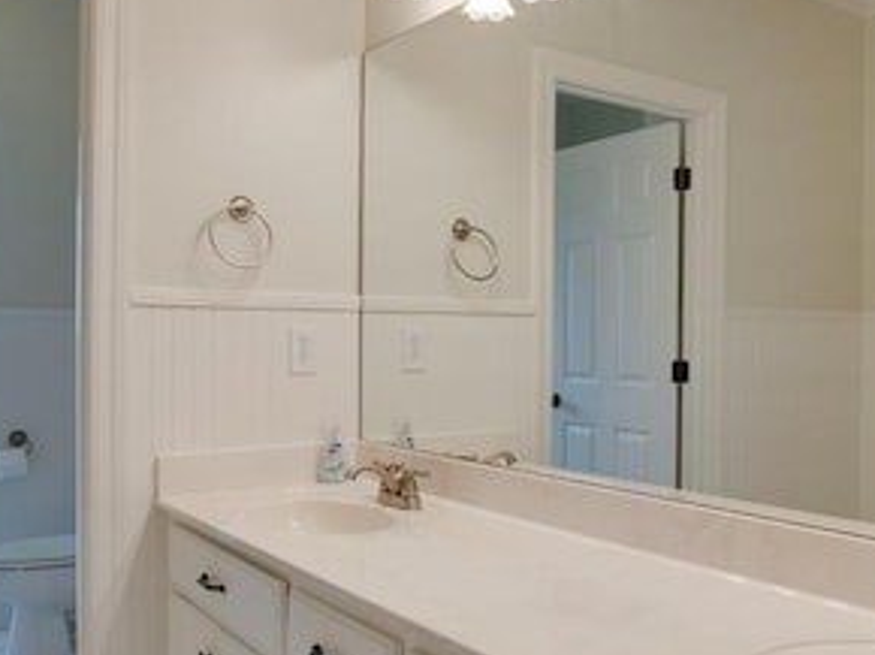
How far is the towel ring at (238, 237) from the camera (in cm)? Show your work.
Edge pixels: (240, 194), (240, 271)
Actual span ≈ 18.5 cm
Span in the image = 271 - 194 = 77 px
Focal length ≈ 880 px
Distance from the camera = focal length · actual span / span in the image = 880 · 18.5 / 77 = 211.4 cm
